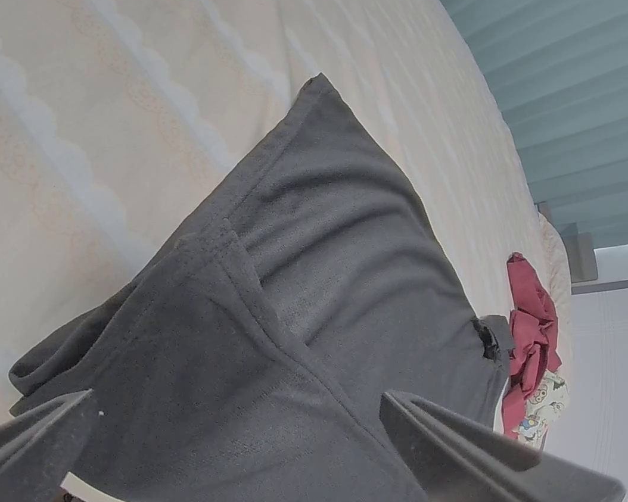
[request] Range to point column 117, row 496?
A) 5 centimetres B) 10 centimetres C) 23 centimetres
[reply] B
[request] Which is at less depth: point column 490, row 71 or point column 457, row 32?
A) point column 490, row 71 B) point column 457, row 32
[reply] B
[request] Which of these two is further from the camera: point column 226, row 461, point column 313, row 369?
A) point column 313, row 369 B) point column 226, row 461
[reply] A
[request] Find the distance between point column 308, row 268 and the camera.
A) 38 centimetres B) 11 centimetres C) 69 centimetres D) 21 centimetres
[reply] D
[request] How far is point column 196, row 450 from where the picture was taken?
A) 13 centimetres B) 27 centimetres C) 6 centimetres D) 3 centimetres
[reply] A
